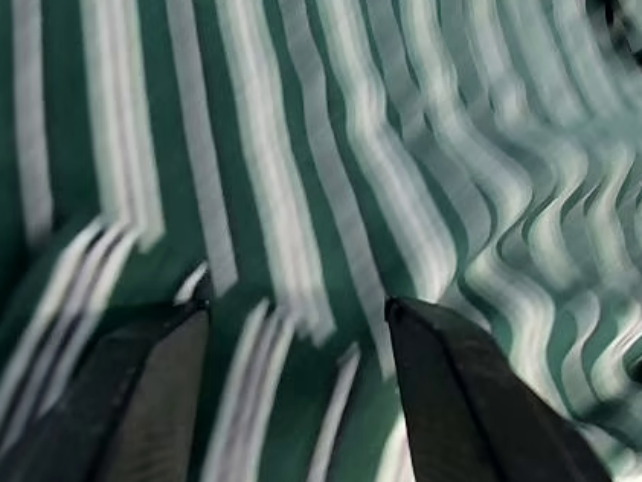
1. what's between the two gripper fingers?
striped fabric
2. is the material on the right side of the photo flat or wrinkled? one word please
wrinkled
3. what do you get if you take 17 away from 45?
it's 28
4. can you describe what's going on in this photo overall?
it's a close-up of green fabric with white and grey stripes, filling nearly the whole view. two dark gripper fingers reach in from the bottom, and the fabric ripples into wavy folds towards the right. the picture is a bit blurry.
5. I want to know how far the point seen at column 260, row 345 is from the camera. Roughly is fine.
Close to 10 centimeters.
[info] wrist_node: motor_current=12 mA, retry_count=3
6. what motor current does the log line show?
the log line shows a motor current of 12 mA.
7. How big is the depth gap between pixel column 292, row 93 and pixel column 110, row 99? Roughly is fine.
Around 3 centimeters, I think.
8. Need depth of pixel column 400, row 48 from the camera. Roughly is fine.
Maybe 16 centimeters.
